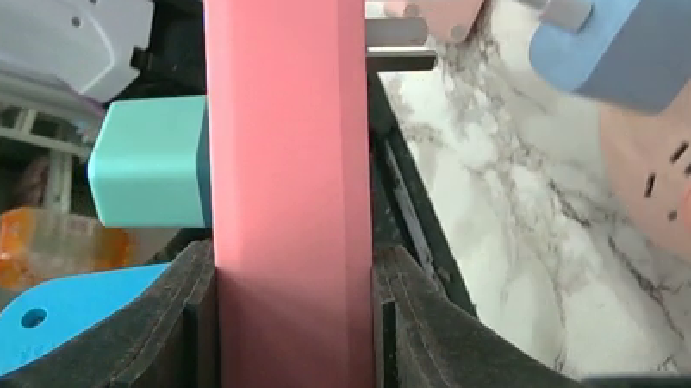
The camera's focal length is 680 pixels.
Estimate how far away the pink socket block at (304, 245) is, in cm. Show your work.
True size ≈ 2.9 cm
Edge pixels: (215, 248), (371, 243)
Size in pixels = √((371 − 215)² + (248 − 243)²) = 156 px
Depth = focal length × true size ÷ size in pixels = 680 × 2.9 ÷ 156 = 12.6 cm
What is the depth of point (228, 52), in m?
0.126
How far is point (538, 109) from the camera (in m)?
0.314
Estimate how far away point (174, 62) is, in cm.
40.7
